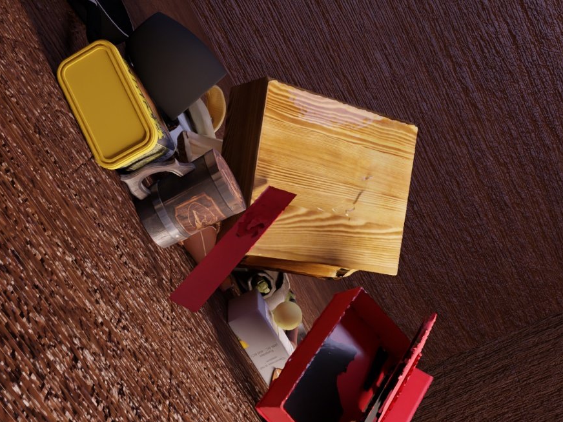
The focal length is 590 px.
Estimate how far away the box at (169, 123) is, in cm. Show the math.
Opposite edges: (127, 58), (179, 151)
Real span: about 18.5 cm
Apparent span = sqrt((179 - 127)^2 + (151 - 58)^2) = 107 px
Depth = focal length * real span / apparent span = 590 * 18.5 / 107 = 102.0 cm
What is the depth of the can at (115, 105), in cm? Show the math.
Opposite edges: (84, 48), (143, 166)
Real span: about 15.1 cm
Apparent span = sqrt((143 - 84)^2 + (166 - 48)^2) = 132 px
Depth = focal length * real span / apparent span = 590 * 15.1 / 132 = 67.5 cm
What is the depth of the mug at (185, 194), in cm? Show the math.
Opposite edges: (142, 224), (233, 176)
Real span: about 12.0 cm
Apparent span = sqrt((233 - 142)^2 + (224 - 176)^2) = 103 px
Depth = focal length * real span / apparent span = 590 * 12.0 / 103 = 68.7 cm
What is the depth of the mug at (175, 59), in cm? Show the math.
Opposite edges: (139, 25), (200, 98)
Real span: about 11.0 cm
Apparent span = sqrt((200 - 139)^2 + (98 - 25)^2) = 95 px
Depth = focal length * real span / apparent span = 590 * 11.0 / 95 = 68.3 cm
